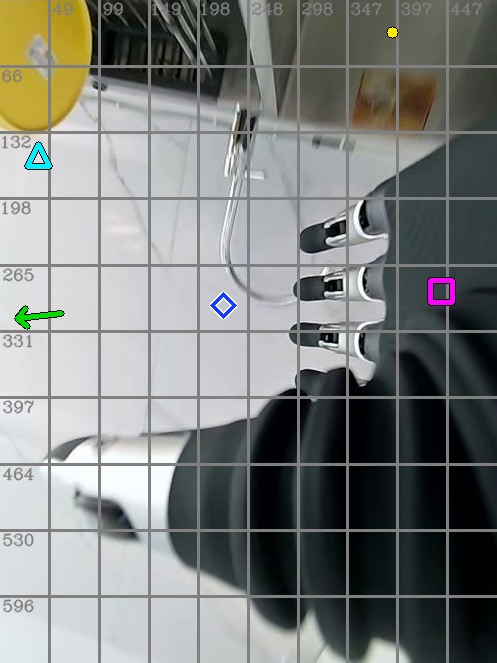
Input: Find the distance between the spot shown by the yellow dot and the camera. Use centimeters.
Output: The camera is separated from the spot shown by the yellow dot by 46.3 cm.
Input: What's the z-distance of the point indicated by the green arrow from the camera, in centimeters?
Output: The z-distance from the camera to the point indicated by the green arrow is 84.8 cm.
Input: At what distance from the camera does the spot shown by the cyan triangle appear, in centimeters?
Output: From the viewpoint of this photo, the spot shown by the cyan triangle is 72.1 cm away.
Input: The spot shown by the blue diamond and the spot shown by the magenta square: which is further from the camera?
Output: Of the two, the spot shown by the blue diamond and the spot shown by the magenta square, the farther is the spot shown by the blue diamond.
